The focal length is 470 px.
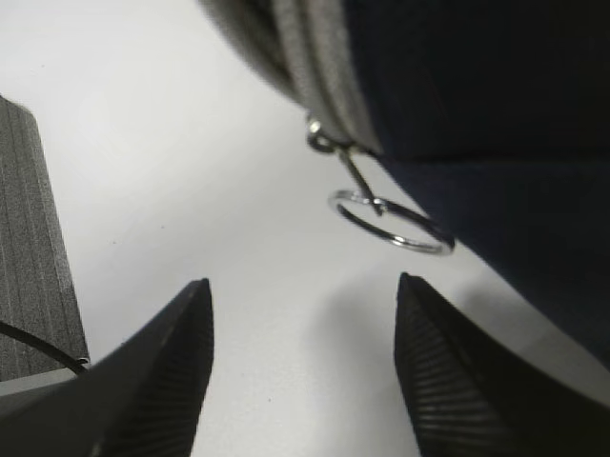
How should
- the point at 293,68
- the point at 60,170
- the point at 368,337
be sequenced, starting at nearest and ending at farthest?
the point at 293,68
the point at 368,337
the point at 60,170

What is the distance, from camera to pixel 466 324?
0.09 meters

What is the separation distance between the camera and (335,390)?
175 mm

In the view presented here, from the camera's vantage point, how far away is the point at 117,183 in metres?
0.25

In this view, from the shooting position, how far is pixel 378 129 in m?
0.07

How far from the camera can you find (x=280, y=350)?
0.19 metres

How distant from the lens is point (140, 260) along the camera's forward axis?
0.730 feet

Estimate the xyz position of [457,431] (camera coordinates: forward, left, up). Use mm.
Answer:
(79, -25, -37)

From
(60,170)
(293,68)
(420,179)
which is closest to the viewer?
(293,68)

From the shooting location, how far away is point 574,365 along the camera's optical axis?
0.503 feet

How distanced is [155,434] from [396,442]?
110 mm

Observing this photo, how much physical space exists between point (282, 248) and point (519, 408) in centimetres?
14.5

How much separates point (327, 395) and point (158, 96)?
183mm

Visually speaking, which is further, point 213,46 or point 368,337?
point 213,46

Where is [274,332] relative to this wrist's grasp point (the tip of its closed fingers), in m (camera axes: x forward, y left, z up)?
(0.071, 0.012, -0.025)

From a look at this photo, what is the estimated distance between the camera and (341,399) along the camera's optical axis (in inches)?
6.83

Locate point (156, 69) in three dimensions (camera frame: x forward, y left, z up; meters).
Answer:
(0.271, 0.087, 0.082)

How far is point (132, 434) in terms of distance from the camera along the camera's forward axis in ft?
0.22

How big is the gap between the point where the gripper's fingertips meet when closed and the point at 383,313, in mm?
68

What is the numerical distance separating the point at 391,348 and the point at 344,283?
0.102 ft

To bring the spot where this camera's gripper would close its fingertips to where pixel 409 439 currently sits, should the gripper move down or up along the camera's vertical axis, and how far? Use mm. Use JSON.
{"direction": "down", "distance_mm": 53}

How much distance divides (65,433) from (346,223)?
14.8cm

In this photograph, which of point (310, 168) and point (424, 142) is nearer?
point (424, 142)

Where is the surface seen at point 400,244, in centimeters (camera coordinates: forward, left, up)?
(18.6, -3.7, -1.3)

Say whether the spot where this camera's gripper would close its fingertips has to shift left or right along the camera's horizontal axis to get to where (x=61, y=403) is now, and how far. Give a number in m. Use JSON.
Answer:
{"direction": "left", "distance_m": 0.034}

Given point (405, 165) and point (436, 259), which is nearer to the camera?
point (405, 165)

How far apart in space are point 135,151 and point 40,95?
3.77 inches
